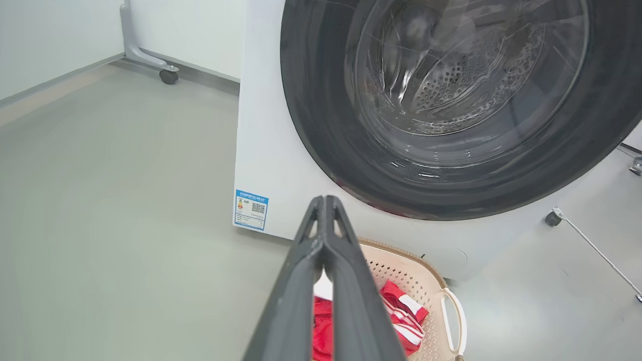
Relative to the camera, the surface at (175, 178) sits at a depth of 28.5 in.
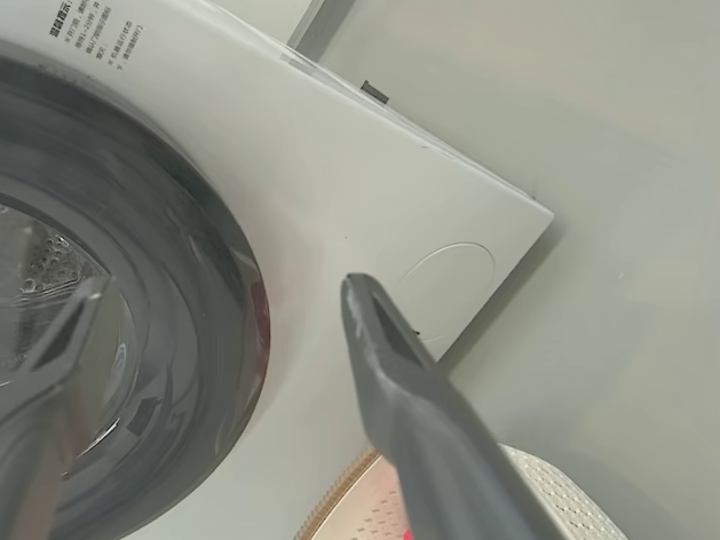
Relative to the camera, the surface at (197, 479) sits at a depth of 19.3 in.
